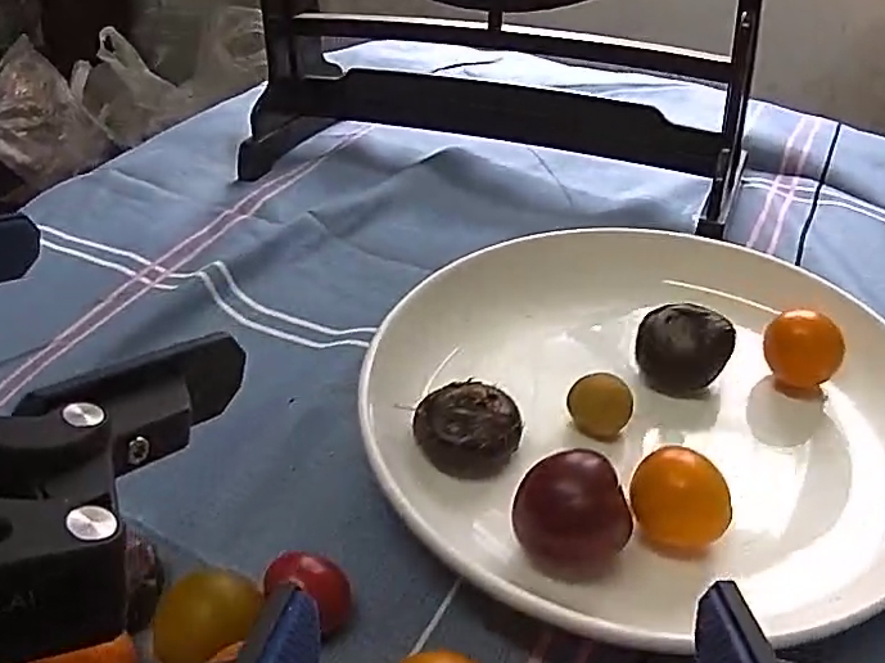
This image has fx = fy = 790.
Query: A horizontal line sweeps down the photo from the top edge. Which of the purple plum at (570, 513) or the small green fruit at (597, 406) does it touch first?
Result: The small green fruit.
Query: If the picture loses rows of pixels from its top, does the small green fruit at (597, 406) outlast the purple plum at (570, 513)?
Result: No.
